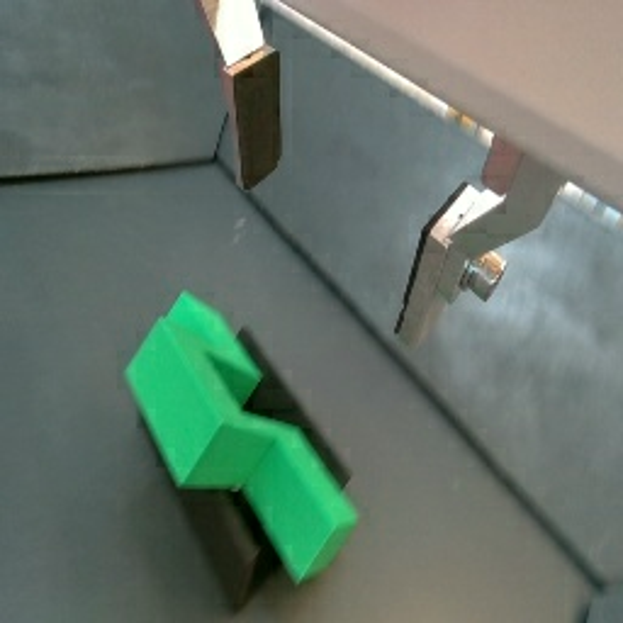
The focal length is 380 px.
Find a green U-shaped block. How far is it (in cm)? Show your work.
Location: (191, 378)
Endpoints: (177, 483), (267, 421)
Size in pixels = sqrt((267 - 177)**2 + (483 - 421)**2) = 109 px
True size ~ 5.6 cm
Depth = focal length * true size / size in pixels = 380 * 5.6 / 109 = 19.5 cm
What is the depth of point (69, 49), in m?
0.422
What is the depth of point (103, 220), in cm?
39.9
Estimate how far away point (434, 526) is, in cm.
28.2
